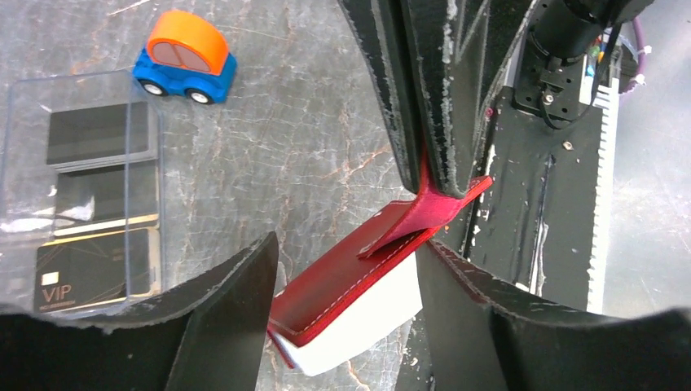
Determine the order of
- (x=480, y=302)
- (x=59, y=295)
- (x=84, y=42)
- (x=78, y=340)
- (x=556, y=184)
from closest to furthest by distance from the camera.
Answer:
(x=78, y=340), (x=480, y=302), (x=59, y=295), (x=556, y=184), (x=84, y=42)

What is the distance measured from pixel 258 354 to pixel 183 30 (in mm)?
286

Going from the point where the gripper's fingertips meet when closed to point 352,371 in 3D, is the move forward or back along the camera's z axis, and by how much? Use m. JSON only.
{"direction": "forward", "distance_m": 0.141}

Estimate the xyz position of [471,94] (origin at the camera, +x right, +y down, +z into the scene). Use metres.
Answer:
(0.033, -0.028, 0.095)

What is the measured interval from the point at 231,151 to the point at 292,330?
26.0 centimetres

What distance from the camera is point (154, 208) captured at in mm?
317

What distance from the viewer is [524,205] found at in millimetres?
346

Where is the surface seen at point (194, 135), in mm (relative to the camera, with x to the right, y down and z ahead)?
(-156, -61, 349)

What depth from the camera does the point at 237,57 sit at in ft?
1.25

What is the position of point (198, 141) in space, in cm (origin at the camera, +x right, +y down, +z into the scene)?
(-15.1, -5.5, 34.8)

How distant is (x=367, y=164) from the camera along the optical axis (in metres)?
0.35

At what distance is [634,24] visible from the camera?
0.43 m

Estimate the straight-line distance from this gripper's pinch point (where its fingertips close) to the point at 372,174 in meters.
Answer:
0.20

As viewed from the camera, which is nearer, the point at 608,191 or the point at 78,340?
the point at 78,340

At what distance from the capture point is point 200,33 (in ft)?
0.99

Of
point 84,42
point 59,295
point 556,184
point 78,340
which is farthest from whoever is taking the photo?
point 84,42

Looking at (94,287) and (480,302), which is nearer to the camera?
(480,302)

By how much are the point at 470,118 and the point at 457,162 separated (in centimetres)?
1.3

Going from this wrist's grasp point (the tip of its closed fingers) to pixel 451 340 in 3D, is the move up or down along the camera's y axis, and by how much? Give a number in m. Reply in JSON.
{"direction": "down", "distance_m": 0.022}

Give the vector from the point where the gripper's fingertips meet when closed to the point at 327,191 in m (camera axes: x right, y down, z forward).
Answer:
(-0.021, -0.023, 0.190)

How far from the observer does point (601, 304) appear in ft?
1.04

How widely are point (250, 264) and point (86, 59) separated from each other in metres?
0.40

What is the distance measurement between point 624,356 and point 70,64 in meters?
0.49

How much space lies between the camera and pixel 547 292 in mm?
316

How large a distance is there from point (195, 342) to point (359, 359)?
0.822 feet

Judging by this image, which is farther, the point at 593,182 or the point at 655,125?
the point at 655,125

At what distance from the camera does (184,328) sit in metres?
0.07
